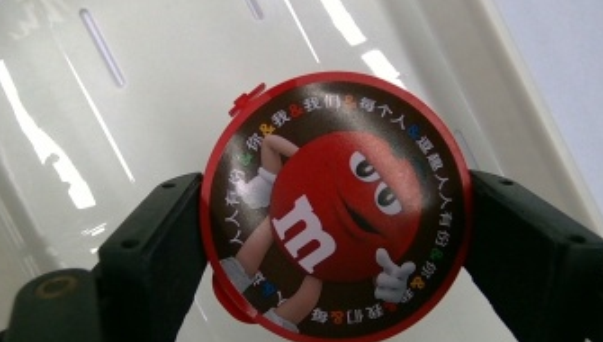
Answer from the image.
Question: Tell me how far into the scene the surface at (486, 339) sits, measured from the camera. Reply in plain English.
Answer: 178 millimeters or so.

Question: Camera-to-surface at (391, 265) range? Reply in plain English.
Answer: Roughly 83 millimeters.

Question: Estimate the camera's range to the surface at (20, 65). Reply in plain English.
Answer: Around 154 millimeters.

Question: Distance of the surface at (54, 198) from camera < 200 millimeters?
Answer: Yes

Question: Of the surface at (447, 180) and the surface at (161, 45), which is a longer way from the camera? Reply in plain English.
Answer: the surface at (161, 45)

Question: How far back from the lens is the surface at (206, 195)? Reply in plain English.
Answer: It's about 84 millimeters away.

